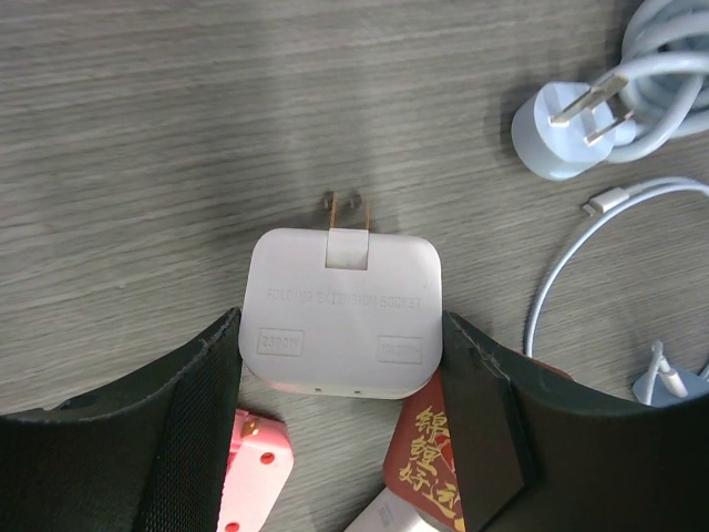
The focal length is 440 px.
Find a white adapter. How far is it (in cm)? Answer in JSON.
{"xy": [343, 313], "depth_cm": 13.5}
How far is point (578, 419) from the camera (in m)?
0.060
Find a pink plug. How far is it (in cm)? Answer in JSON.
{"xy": [259, 466], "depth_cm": 17.5}
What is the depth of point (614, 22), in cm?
18.2
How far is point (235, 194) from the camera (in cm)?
15.9
